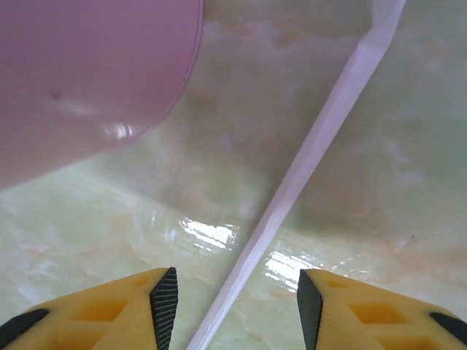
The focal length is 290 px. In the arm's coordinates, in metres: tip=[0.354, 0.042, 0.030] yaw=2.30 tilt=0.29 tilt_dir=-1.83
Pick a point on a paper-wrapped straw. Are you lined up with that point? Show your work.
Paper-wrapped straw: pixel (314, 146)
Where the gripper would land: (244, 238)
Gap right in the image ≈ 0.023 m
Gap up in the image ≈ 0.037 m
Image right, in the arm's axes = (cos(yaw), sin(yaw)) = (cos(2.30), sin(2.30)) = (-0.666, 0.746)
Image up, in the arm's axes = (-sin(yaw), cos(yaw)) = (-0.746, -0.666)
Move = gap right * image right + gap up * image up = 0.023 * (-0.666, 0.746) + 0.037 * (-0.746, -0.666) = (-0.043, -0.007) m
Goal = tip + move = (0.354, 0.042) + (-0.043, -0.007) = (0.311, 0.035) m
Distance to move = sqrt((-0.043)^2 + (-0.007)^2) = 0.044 m
Lined up (within 0.02 m)? 0.044 >= 0.02, so no
